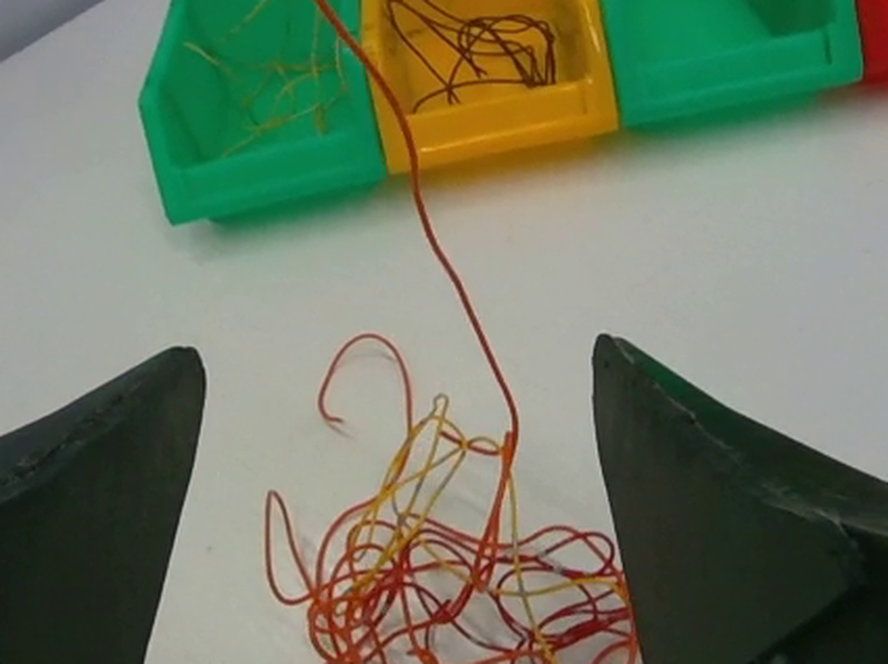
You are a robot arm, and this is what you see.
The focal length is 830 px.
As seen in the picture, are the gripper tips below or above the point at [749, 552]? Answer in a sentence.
In the picture, the gripper tips are above the point at [749, 552].
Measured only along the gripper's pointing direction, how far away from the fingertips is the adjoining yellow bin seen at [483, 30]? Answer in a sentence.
The gripper's remaining advance to be level with the adjoining yellow bin seen at [483, 30] is 36.9cm.
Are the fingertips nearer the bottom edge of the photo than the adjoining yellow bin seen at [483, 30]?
Yes.
